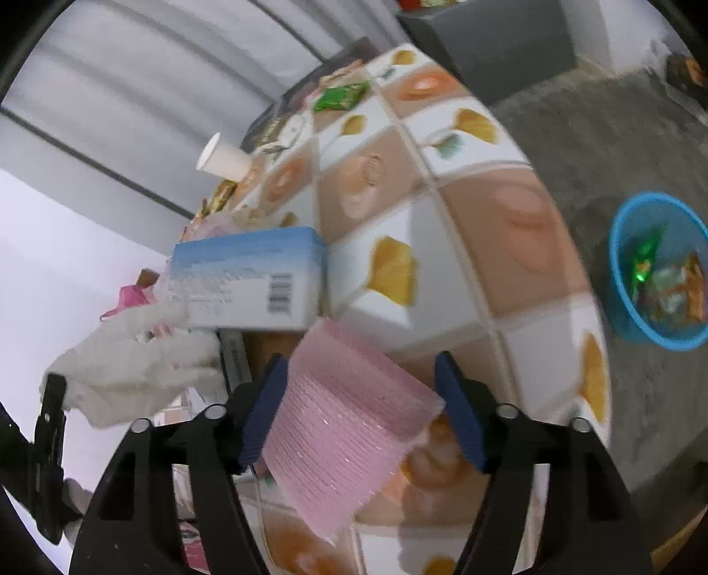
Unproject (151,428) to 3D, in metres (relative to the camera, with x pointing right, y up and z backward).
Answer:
(-0.071, -0.047, -0.063)

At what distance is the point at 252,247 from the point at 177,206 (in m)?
1.349

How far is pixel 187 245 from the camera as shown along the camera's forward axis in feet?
0.666

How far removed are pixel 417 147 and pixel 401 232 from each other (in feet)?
0.266

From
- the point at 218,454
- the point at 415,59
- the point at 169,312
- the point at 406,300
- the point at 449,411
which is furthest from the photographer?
the point at 415,59

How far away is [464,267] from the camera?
142 mm

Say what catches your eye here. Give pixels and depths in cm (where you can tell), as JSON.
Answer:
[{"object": "pink packet", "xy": [350, 425], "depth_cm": 12.1}, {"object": "table", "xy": [447, 248], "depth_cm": 15.1}, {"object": "blue bin", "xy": [620, 283]}]

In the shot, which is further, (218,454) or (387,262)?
(387,262)

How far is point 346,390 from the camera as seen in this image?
0.130m

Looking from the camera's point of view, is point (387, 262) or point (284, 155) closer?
point (387, 262)

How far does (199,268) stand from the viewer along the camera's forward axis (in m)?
0.195

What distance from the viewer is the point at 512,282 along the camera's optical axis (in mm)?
129

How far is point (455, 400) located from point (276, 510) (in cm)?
18.2

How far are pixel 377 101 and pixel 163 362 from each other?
336 mm

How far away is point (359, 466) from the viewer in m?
0.113

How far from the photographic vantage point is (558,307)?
0.118 m

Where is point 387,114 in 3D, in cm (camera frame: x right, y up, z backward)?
(2.6, 18.0, -23.6)

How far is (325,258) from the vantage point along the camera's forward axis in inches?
8.35
